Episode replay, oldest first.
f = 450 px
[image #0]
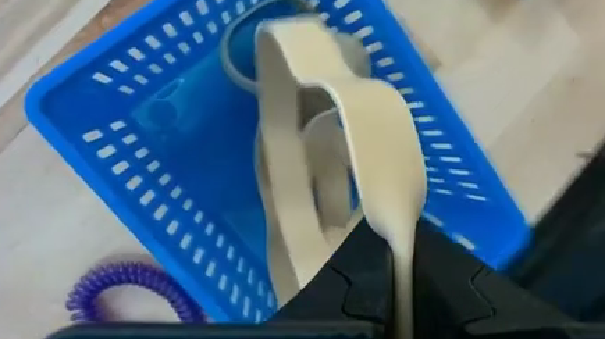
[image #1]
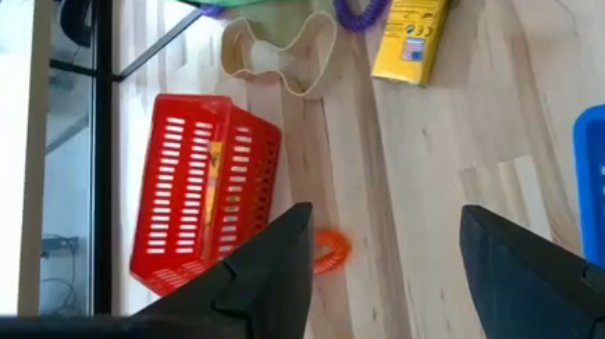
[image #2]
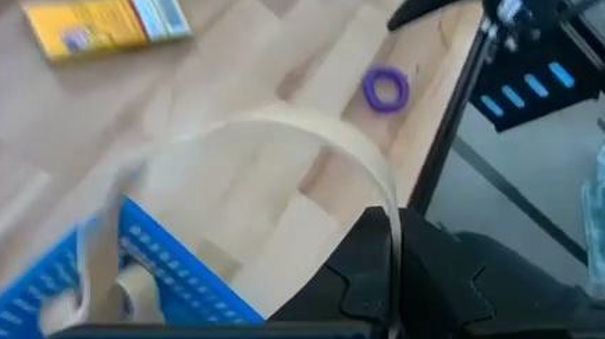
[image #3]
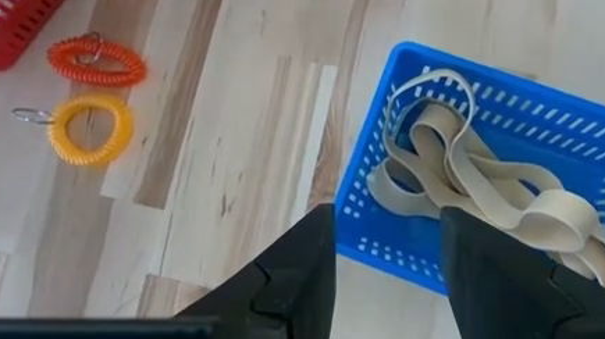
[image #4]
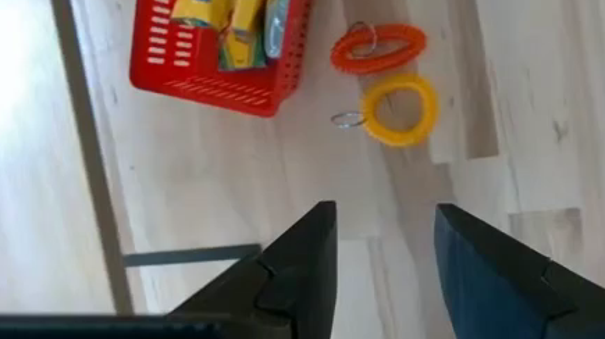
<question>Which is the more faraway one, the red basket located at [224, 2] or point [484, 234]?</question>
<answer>red basket located at [224, 2]</answer>
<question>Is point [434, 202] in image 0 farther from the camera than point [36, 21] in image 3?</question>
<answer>no</answer>
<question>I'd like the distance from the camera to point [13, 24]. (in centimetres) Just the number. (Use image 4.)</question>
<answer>22.7</answer>
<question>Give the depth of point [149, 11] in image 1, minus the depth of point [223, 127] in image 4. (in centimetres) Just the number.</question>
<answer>18.3</answer>
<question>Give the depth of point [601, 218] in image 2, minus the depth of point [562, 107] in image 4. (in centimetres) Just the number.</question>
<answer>168.4</answer>
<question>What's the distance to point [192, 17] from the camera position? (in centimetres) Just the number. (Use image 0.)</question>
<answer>16.0</answer>
